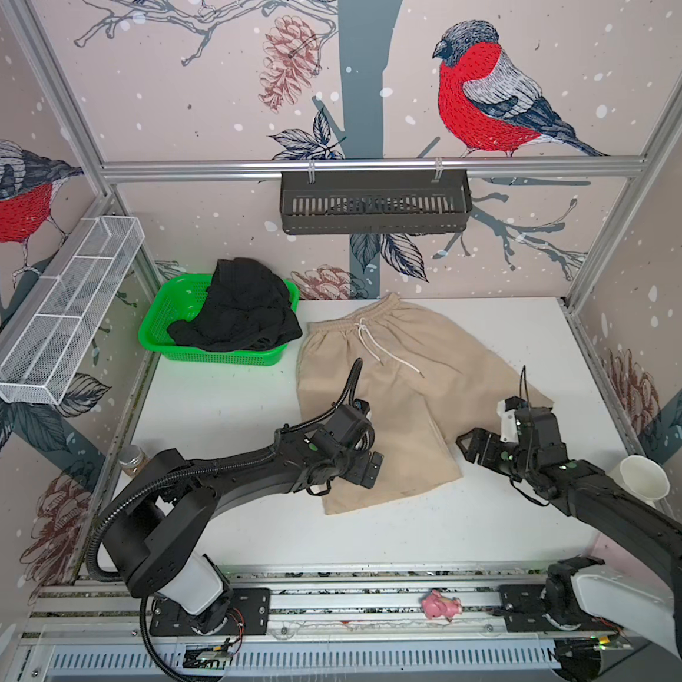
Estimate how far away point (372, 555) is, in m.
0.807
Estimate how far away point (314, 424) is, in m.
0.702
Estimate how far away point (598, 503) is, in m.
0.569
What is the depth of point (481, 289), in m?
1.247
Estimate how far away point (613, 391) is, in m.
1.092
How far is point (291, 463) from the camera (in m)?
0.592
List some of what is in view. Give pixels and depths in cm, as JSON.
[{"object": "pink toy figure", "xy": [434, 606], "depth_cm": 72.4}, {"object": "black shorts", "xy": [247, 307], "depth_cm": 114.2}]
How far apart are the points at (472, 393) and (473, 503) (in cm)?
25.2
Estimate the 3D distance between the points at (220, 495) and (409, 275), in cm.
88.0
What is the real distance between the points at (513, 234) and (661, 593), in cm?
83.1
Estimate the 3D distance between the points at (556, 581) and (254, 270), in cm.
90.5
